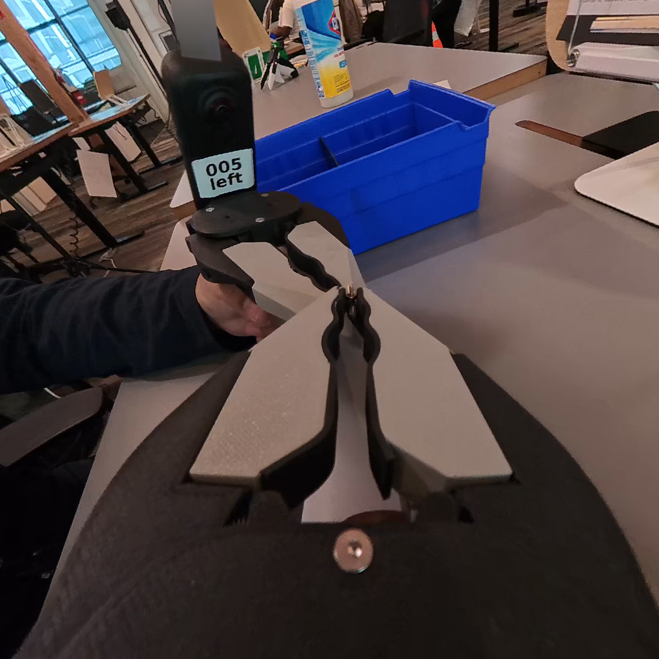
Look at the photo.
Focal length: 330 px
The camera depth at the surface at column 131, row 117 is 391.8 centimeters.
The straight-line distance between the surface at column 627, row 183 and the surface at column 651, row 284 is 14.6 centimeters.
The Euclidean distance from the surface at column 36, row 113 to the surface at column 131, row 117 measures 108.9 centimeters.
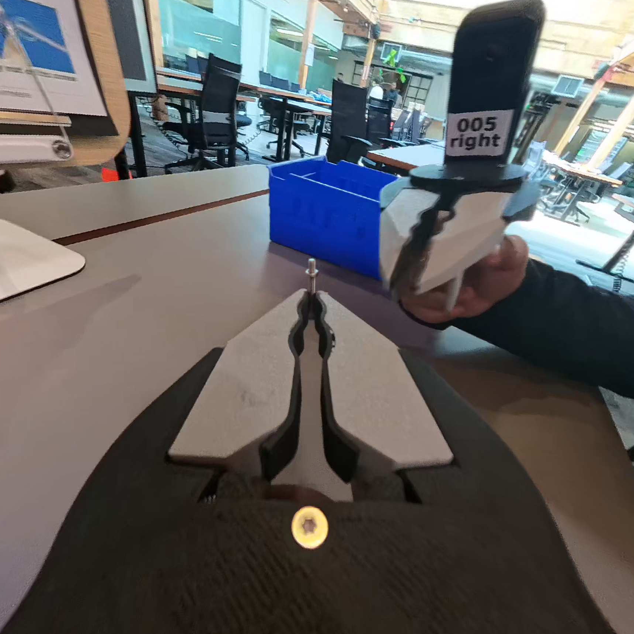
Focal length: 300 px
The camera depth at the surface at column 291, row 206 is 40.2 centimeters.
The straight-line distance between the surface at column 417, row 390 and the surface at column 460, row 87 is 21.1 centimeters.
The Euclidean distance from the surface at column 114, row 478 to the surface at column 71, row 194 measures 54.4 centimeters.
